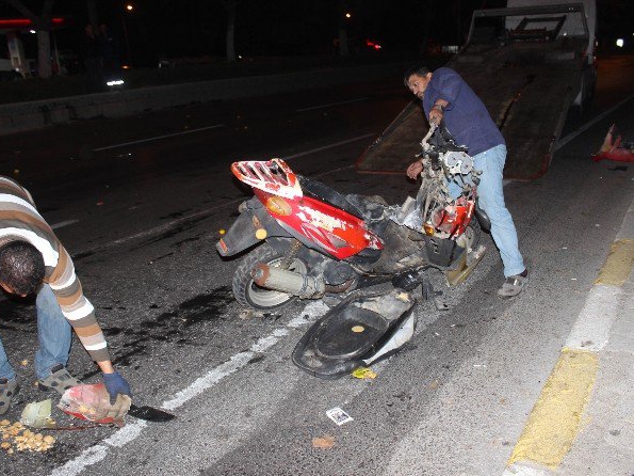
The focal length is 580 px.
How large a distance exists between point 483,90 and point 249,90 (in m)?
13.9

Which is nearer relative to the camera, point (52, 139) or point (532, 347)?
point (532, 347)

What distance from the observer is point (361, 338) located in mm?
4181

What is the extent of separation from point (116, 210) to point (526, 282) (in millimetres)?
5385

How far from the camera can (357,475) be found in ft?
9.75

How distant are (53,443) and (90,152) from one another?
992 cm

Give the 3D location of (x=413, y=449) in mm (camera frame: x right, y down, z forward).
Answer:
(521, 1136, 3134)

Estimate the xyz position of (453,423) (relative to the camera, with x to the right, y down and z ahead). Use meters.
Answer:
(0.78, 1.05, 3.33)

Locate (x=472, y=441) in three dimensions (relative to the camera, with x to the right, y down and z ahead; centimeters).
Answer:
(85, 110, 317)

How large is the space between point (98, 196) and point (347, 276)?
207 inches

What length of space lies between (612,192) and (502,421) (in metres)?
5.58

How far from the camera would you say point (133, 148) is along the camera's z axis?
1247 centimetres

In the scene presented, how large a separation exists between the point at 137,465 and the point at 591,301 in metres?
3.53

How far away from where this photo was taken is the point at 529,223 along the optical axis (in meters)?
6.72

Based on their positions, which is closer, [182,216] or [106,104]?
[182,216]

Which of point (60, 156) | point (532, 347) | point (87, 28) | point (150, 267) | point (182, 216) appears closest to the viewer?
point (532, 347)

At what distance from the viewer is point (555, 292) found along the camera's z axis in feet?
16.1

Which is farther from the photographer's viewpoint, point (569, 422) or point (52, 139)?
point (52, 139)

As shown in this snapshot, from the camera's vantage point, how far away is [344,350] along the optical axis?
405 cm

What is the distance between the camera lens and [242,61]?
96.7ft

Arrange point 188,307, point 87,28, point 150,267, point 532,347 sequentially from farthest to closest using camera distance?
1. point 87,28
2. point 150,267
3. point 188,307
4. point 532,347

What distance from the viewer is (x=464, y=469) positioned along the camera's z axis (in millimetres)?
2977

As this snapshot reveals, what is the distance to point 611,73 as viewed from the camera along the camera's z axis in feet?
91.6
